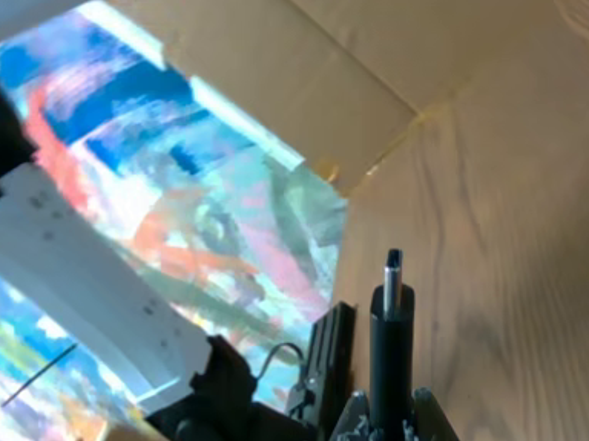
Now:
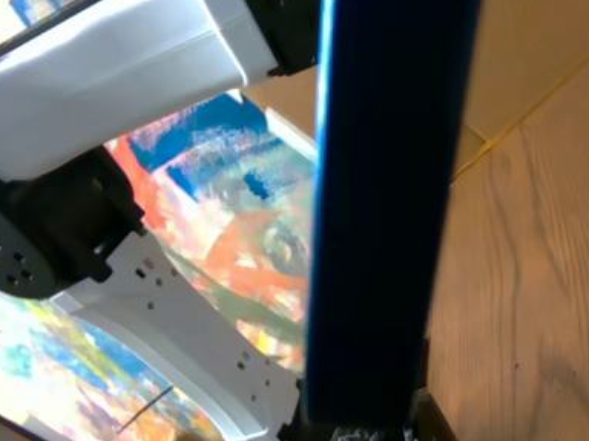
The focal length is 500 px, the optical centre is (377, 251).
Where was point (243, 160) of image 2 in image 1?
[168, 132]
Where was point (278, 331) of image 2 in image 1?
[213, 314]
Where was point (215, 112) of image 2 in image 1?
[136, 81]
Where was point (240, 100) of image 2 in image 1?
[162, 67]
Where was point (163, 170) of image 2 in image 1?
[82, 143]
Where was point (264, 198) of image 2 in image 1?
[193, 173]
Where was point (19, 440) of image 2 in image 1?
out of view
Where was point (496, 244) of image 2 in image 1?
[423, 211]
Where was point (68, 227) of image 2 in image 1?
moved
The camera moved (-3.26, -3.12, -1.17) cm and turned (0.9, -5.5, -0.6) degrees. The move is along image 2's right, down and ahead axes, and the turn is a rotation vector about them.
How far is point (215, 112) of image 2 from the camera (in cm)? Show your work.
Same point in image 1: (136, 81)
Lens distortion: small
Without the rotation = (136, 81) rotated by (-0.9, 5.5, 0.6) degrees = (195, 94)
Parallax in x = 195 − 215 = -20 px
Pixels from centre = 195 − 377 = -182 px
Depth = (focal length × move right − pixels from centre × move ahead) ÷ parallax = (500 × (-3.26) − (-182) × (-1.17)) ÷ (-20) = (-1630 − 212.94) ÷ (-20) = -1842.94 ÷ (-20) = 92.1 cm
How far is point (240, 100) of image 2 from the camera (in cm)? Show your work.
Same point in image 1: (162, 67)
Lens distortion: small
Without the rotation = (162, 67) rotated by (-0.9, 5.5, 0.6) degrees = (220, 80)
Parallax in x = 220 − 240 = -20 px
Pixels from centre = 220 − 377 = -157 px
Depth = (focal length × move right − pixels from centre × move ahead) ÷ parallax = (500 × (-3.26) − (-157) × (-1.17)) ÷ (-20) = (-1630 − 183.69) ÷ (-20) = -1813.69 ÷ (-20) = 90.7 cm
